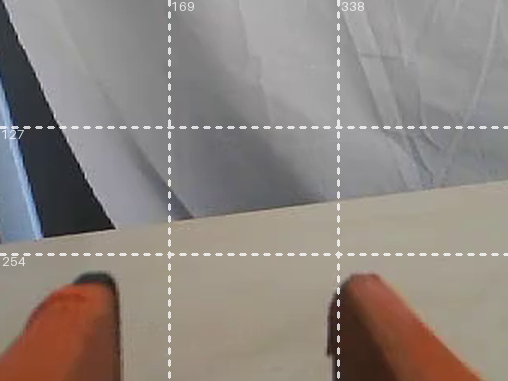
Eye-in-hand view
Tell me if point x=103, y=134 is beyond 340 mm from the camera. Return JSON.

{"estimate": true}

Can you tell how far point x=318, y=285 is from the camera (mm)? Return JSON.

{"estimate_mm": 560}

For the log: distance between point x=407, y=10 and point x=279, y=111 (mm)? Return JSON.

{"estimate_mm": 158}

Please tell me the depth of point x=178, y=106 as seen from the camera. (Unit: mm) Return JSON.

{"estimate_mm": 826}

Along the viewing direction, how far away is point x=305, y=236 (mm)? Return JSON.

{"estimate_mm": 630}

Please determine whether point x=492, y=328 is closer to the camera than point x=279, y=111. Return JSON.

{"estimate": true}

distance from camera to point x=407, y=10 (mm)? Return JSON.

{"estimate_mm": 759}

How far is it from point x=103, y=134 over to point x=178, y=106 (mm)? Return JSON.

{"estimate_mm": 87}

